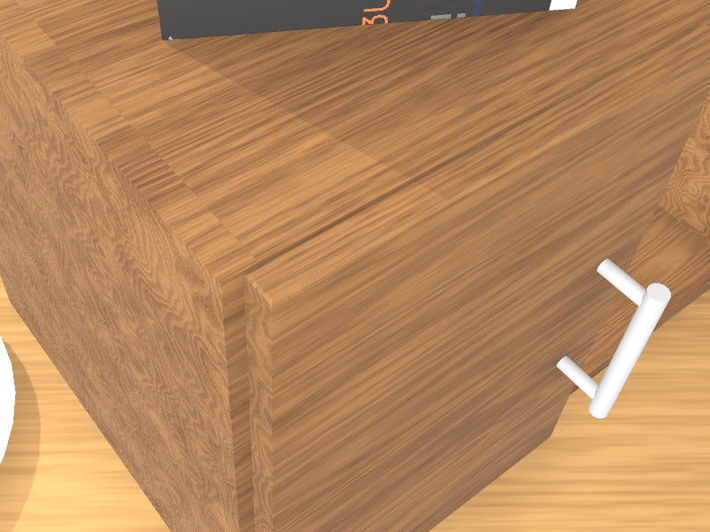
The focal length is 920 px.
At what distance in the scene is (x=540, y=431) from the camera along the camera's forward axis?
0.567m

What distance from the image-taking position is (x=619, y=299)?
0.661 metres

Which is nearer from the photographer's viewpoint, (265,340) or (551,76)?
(265,340)

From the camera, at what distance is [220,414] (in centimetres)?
33.0

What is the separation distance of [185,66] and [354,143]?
0.070 metres

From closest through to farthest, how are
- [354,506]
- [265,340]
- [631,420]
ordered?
[265,340]
[354,506]
[631,420]

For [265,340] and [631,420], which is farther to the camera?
[631,420]

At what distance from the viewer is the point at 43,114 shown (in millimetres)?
333

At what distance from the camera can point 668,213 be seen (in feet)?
2.363

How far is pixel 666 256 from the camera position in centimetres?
69.0

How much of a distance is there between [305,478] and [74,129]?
160mm

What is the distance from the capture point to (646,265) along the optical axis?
2.242 ft

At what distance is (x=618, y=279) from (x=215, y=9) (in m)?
0.221

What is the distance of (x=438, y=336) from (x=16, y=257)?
11.33 inches

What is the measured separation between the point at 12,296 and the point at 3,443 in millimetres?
109

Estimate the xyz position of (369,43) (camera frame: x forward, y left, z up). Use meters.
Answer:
(0.340, -0.005, 0.083)

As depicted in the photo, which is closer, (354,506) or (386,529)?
(354,506)

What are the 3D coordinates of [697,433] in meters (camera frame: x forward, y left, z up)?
(0.608, -0.227, -0.111)

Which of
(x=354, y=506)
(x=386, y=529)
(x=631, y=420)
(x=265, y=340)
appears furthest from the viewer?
(x=631, y=420)

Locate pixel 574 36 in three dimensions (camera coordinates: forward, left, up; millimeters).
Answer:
(352, -84, 88)

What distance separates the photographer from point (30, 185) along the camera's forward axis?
40.8 centimetres

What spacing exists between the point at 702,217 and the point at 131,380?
463 mm

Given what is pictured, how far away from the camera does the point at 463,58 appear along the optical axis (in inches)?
13.33
